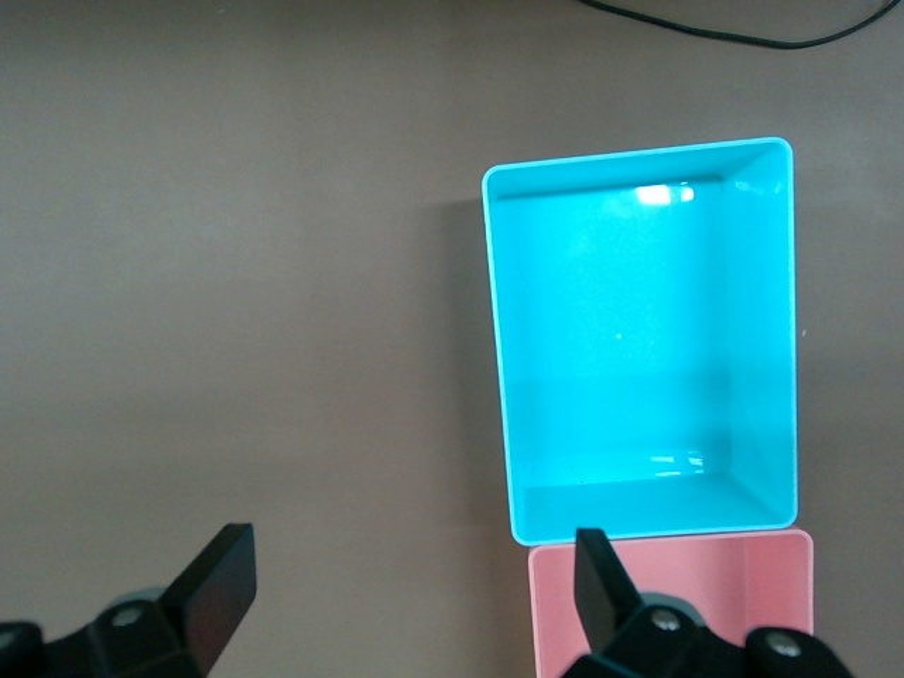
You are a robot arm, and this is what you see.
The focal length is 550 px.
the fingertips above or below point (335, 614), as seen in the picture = Above
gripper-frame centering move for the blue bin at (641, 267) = Right: 19.8 cm and up: 8.8 cm
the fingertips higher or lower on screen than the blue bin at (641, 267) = Lower
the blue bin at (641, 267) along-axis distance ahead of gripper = 38.4 cm
